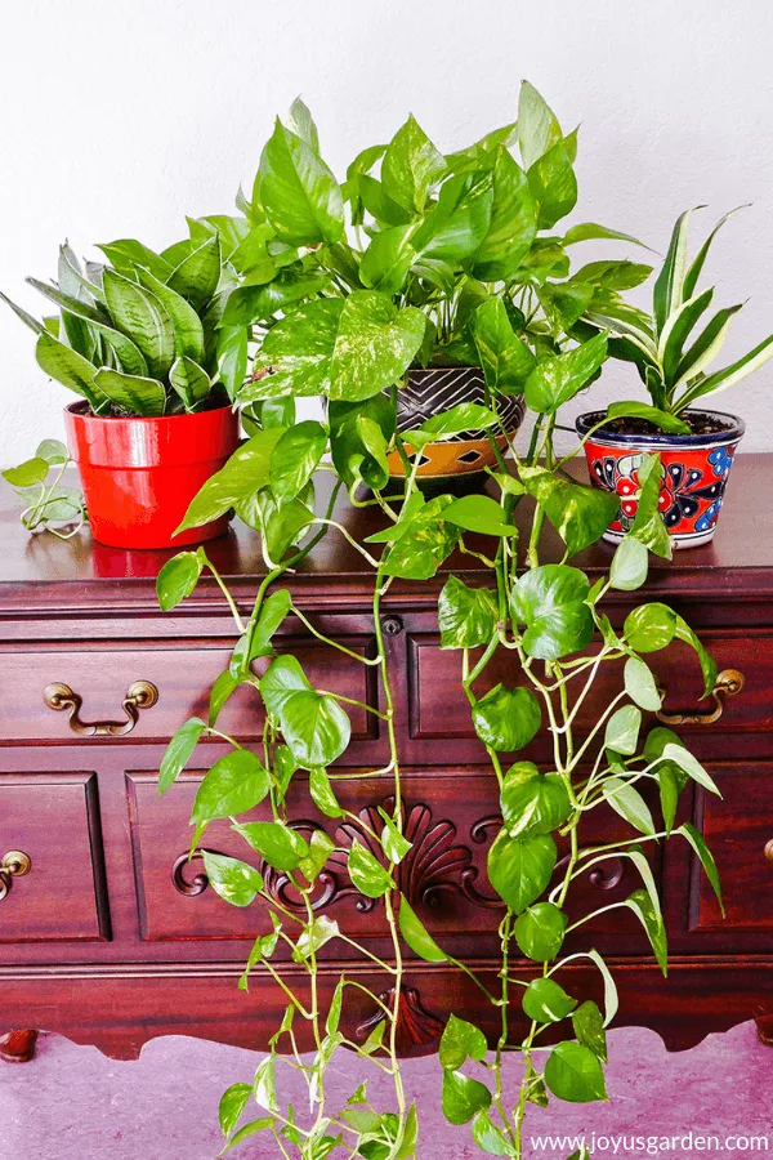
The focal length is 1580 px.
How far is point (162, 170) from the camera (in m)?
1.940
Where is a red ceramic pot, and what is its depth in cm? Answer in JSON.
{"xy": [148, 472], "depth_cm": 158.3}
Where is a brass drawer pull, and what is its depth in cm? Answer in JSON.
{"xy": [101, 727], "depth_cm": 157.5}
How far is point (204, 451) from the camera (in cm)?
160.1
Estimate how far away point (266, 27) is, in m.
1.892
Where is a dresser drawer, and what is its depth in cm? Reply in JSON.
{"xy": [420, 875], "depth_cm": 160.6}
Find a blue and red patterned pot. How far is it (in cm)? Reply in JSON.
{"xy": [679, 473], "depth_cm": 154.3}
